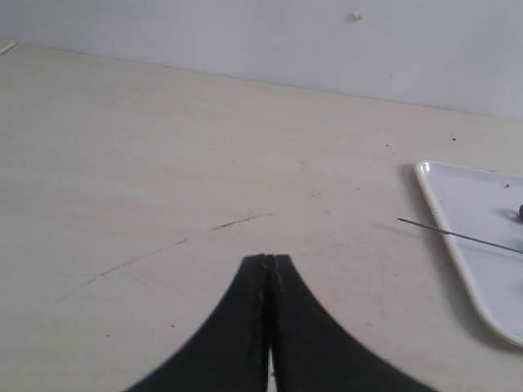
State the distance between the gripper fingertips and the faint curved scratch @ x=237, y=220. Roughly is fine. Don't use digits. -> Twenty-seven centimetres.
